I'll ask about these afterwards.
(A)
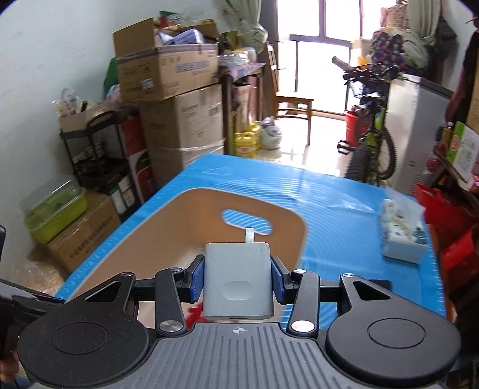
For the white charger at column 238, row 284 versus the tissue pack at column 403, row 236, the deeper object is the tissue pack.
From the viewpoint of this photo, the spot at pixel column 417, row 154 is 107 cm away.
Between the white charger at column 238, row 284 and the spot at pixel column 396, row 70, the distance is 154 cm.
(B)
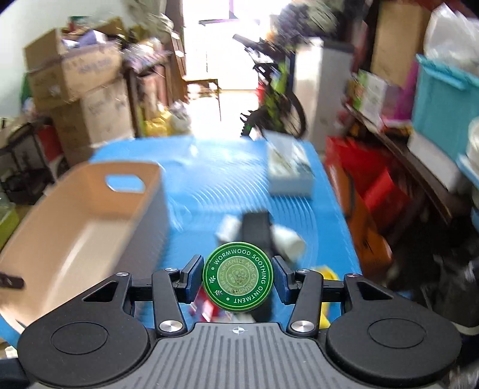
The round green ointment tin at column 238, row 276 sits 13 cm from the camera.
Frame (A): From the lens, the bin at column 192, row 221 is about 38 cm away.
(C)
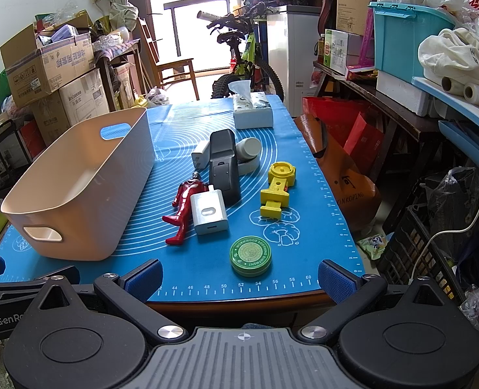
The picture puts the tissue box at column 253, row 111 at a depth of 54 cm.
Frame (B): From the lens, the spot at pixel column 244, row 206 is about 43 cm away.
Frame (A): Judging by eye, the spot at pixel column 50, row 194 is 74 cm from the camera.
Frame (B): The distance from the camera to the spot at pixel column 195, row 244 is 36 cm.
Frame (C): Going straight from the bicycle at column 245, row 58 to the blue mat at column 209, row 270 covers 122 cm.
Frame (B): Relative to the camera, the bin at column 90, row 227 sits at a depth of 37 cm.
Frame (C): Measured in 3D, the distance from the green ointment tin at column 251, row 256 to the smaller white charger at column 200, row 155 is 23 cm.
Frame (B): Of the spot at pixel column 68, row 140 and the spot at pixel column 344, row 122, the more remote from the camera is the spot at pixel column 344, row 122.
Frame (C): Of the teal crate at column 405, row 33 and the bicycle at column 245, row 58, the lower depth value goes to the teal crate.
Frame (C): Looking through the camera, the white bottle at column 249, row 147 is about 41 cm away.
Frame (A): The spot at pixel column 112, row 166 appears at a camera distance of 104 cm.
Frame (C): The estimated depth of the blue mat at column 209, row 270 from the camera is 29 cm.
